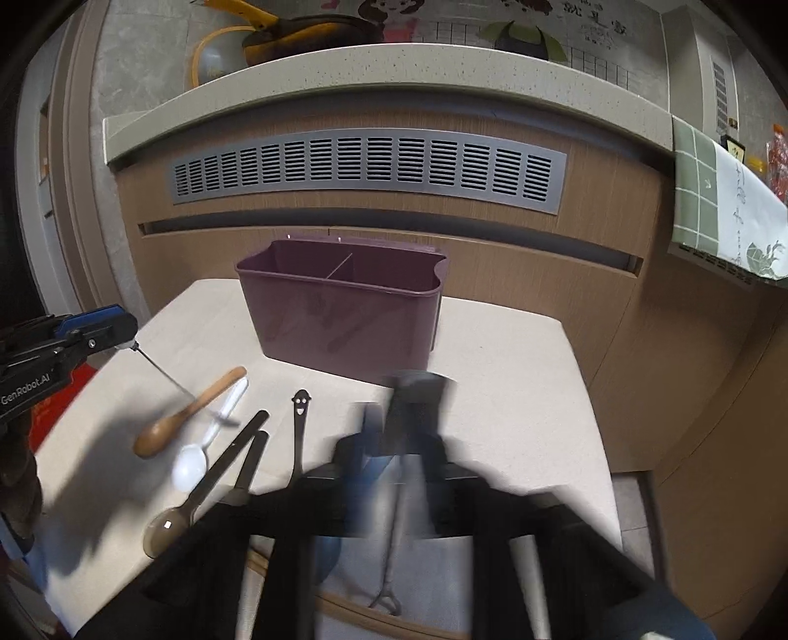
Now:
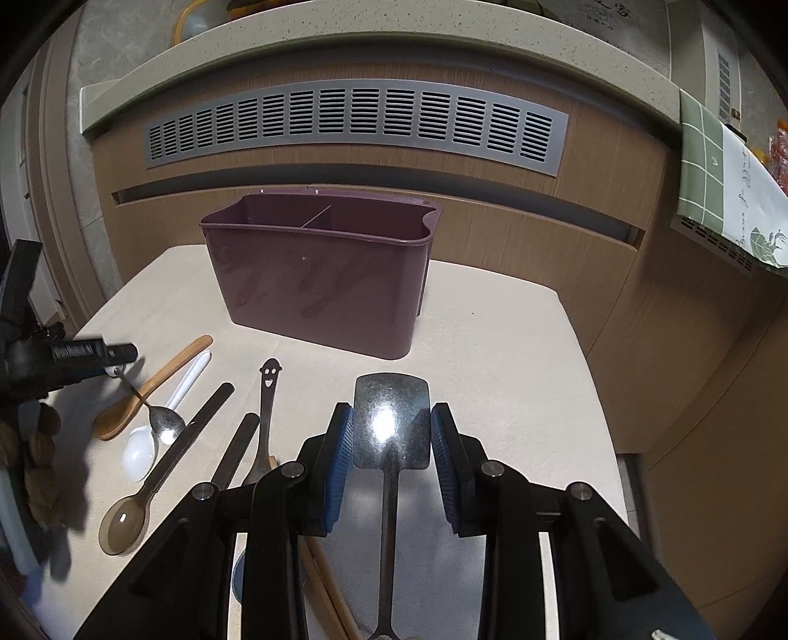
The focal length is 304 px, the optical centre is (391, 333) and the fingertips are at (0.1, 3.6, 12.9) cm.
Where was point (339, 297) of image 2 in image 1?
[361, 337]
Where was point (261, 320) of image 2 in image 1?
[290, 354]
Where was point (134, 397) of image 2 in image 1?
[175, 420]
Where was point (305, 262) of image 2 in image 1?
[329, 305]
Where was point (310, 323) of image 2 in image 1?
[335, 357]
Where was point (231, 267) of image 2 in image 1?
[263, 307]
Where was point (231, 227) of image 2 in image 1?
[263, 275]
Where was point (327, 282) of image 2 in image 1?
[349, 321]
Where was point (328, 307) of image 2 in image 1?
[350, 343]
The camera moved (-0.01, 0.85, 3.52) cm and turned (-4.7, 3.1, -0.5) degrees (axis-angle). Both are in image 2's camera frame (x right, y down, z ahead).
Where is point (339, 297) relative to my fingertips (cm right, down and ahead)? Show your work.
Match in image 1: (361, 337)
Lens distortion: small
Corrected for the turn = (361, 337) rotated by (4.7, -3.1, 0.5) degrees = (344, 312)
Shift in y = 312 − 297 = 15 px
Pixels from centre = 312 − 333 = -21 px
Depth = (focal length × move down − pixels from centre × move ahead) / shift = (304 × 0.85 − (-21) × 3.52) / 15 = (258.4 − (-73.92)) / 15 = 332.32 / 15 = 22.2 cm
Right of the camera = (x − centre x) × depth / focal length = (339 − 391) × 22.2 / 304 = -3.8 cm
Down from the camera = (y − centre y) × depth / focal length = (297 − 333) × 22.2 / 304 = -2.6 cm
Offset = (right, down, depth) − fingertips = (-3.8, -2.6, 22.2) − (0.1, 3.6, 12.9) = (-3.9, -6.2, 9.3) cm
Is that point where the fingertips would close? no
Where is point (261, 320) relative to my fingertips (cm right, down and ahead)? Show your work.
Match in image 1: (290, 354)
Lens distortion: too large to triangulate
Depth ≈ 25.2 cm
Right of the camera ≈ -11.6 cm
Down from the camera ≈ -1.2 cm
Offset = (right, down, depth) − fingertips = (-11.6, -1.2, 25.2) − (0.1, 3.6, 12.9) = (-11.7, -4.8, 12.3) cm
Is that point where the fingertips would close? no
